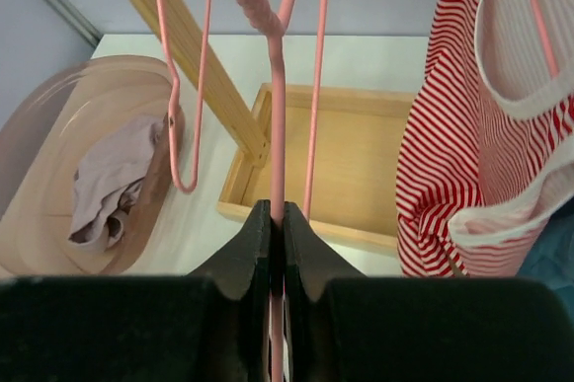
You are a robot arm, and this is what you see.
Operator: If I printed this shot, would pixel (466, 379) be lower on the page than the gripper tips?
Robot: yes
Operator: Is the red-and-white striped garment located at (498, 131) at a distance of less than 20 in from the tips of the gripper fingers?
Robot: yes
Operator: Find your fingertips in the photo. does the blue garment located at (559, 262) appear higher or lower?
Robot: lower
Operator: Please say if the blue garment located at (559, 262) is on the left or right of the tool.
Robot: right
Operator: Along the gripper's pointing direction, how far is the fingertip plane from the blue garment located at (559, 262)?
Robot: about 5.3 cm
